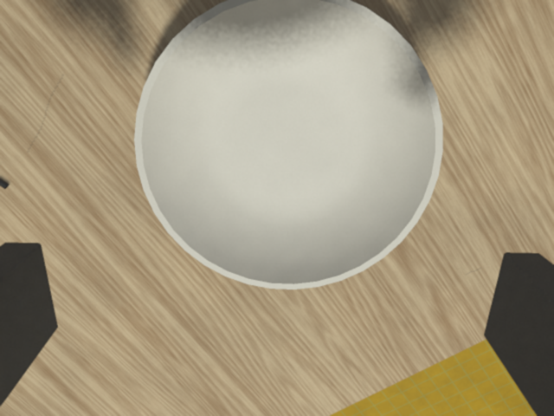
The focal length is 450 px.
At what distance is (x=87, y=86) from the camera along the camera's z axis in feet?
0.67

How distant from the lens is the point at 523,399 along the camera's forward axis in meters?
1.05

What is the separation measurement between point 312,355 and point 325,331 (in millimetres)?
19

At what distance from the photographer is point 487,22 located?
190 mm

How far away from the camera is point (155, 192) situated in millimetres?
197

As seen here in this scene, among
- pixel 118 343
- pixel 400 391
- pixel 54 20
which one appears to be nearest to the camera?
pixel 54 20

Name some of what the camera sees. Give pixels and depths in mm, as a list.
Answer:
- bowl (288, 140): 208 mm

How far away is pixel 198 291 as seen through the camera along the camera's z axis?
0.24 m

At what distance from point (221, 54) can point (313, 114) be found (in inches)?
1.91

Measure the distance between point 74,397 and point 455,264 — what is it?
24.0 cm

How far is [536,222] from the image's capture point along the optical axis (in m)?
0.22

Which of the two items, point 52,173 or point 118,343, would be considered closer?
point 52,173

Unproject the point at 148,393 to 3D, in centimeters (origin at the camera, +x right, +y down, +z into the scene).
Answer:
(-7.9, 11.4, 27.3)

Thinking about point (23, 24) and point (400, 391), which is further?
point (400, 391)

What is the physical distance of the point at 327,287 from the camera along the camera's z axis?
24.1 centimetres

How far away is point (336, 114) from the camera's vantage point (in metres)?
0.20

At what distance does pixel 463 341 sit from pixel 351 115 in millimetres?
146

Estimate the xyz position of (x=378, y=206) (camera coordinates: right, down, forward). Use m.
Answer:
(0.047, -0.001, 0.208)
